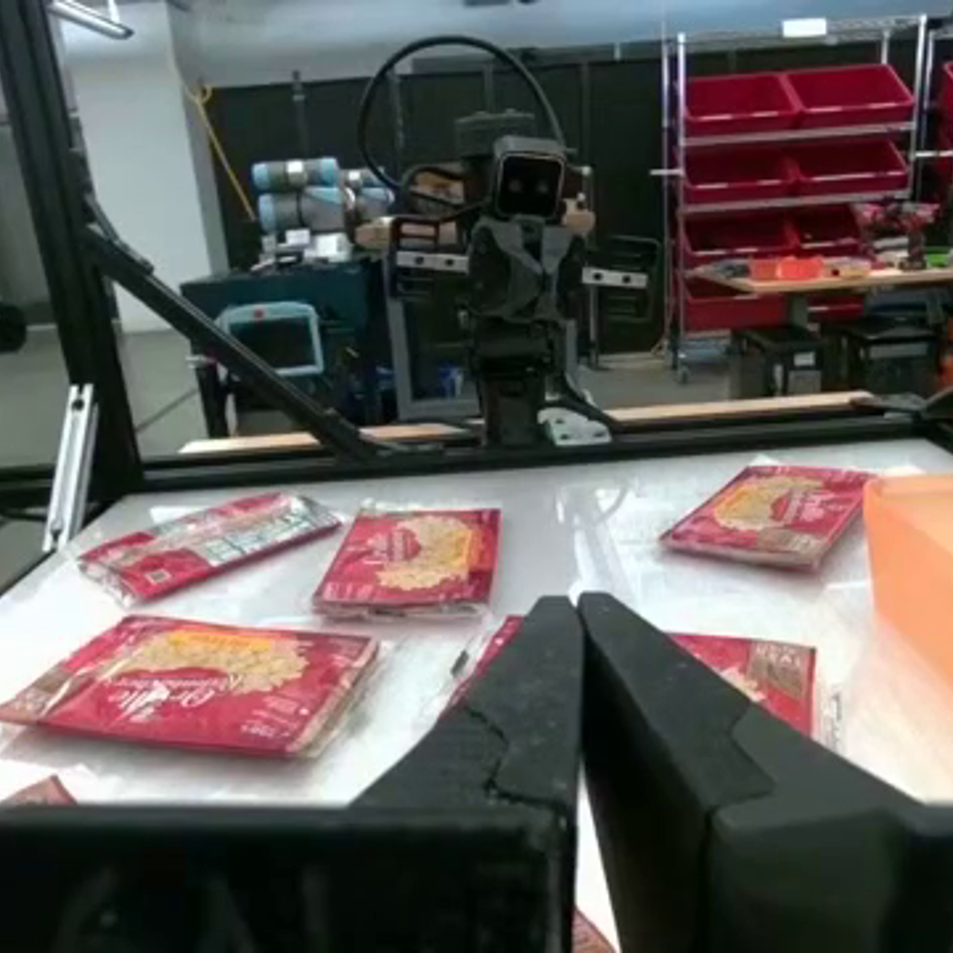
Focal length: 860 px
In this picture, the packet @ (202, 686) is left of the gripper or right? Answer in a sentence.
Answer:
The lateral correction needed for the packet @ (202, 686) is to the left.
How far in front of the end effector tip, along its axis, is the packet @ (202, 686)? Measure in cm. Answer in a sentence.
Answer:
Moving straight along its axis, the tool tip reaches the level of the packet @ (202, 686) after 25.7cm.
